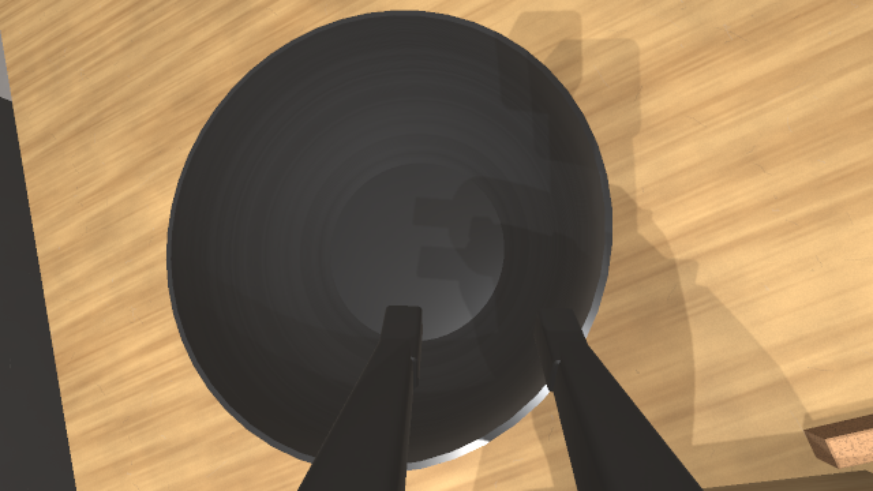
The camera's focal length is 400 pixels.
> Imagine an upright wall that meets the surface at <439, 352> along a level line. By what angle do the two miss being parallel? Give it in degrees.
48
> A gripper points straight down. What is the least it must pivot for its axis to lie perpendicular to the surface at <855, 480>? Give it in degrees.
90
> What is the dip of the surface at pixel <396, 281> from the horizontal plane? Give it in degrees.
0
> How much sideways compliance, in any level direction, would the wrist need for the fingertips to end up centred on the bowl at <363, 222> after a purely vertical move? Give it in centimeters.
6.6
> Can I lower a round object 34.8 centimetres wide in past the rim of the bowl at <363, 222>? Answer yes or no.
No.
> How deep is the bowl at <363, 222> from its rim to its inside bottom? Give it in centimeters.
8.0
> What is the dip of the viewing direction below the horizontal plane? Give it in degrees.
75
